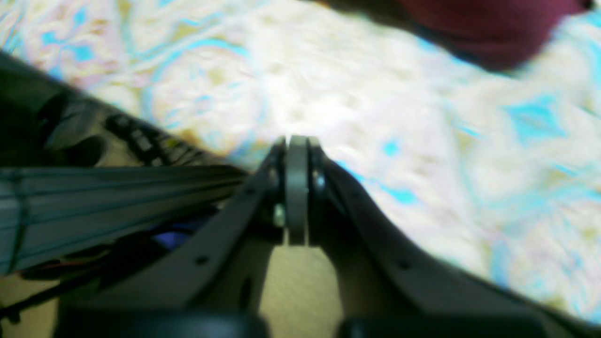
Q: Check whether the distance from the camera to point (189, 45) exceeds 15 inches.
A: Nope
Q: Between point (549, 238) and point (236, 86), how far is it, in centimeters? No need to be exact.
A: 21 centimeters
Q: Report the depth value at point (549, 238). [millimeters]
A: 144 millimeters
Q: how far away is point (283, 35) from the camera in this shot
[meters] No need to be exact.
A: 0.16 meters
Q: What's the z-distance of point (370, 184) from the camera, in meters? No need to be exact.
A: 0.16 meters
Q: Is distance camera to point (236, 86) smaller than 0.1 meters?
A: Nope
